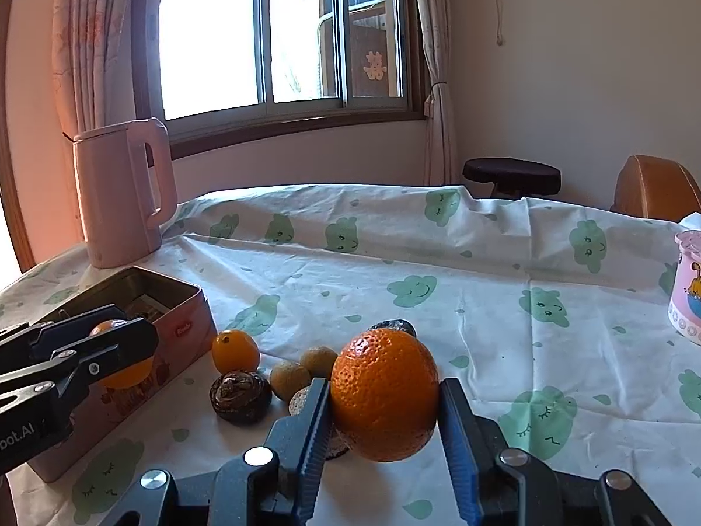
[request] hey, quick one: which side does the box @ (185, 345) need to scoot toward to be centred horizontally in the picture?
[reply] Right
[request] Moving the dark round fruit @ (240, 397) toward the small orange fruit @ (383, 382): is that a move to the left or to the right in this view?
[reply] Right
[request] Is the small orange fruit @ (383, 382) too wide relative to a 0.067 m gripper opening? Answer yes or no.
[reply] No
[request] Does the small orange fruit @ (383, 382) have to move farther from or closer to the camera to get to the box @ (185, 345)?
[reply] Farther
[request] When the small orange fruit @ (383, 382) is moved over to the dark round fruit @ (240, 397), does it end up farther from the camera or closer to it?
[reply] Farther
